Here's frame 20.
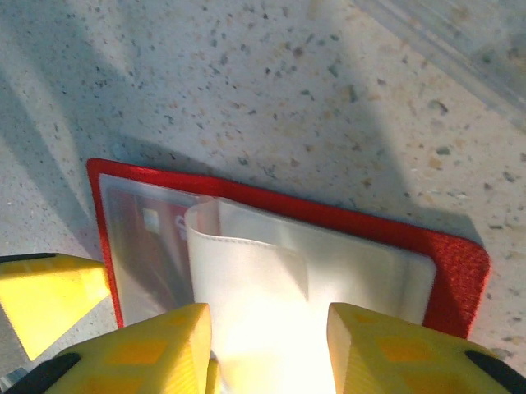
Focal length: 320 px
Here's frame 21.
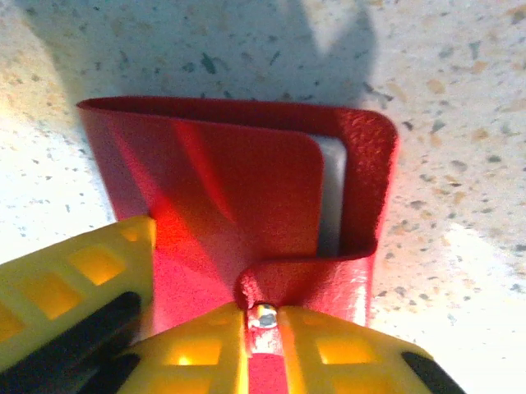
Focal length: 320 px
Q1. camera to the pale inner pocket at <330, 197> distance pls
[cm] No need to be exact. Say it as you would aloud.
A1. seven centimetres

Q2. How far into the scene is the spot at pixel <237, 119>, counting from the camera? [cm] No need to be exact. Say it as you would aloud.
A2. eight centimetres

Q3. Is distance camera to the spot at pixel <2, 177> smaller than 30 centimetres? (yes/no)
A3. yes

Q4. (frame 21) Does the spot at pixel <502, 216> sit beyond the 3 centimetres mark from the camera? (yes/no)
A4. yes

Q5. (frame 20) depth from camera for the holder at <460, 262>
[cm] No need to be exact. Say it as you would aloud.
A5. eight centimetres

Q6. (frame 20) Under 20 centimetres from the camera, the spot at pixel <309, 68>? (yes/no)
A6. yes

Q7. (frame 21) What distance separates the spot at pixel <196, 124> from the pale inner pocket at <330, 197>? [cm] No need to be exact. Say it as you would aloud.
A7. three centimetres

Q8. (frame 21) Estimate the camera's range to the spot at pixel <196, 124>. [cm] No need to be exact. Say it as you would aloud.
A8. seven centimetres

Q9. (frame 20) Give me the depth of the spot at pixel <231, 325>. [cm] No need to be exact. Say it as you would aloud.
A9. thirteen centimetres

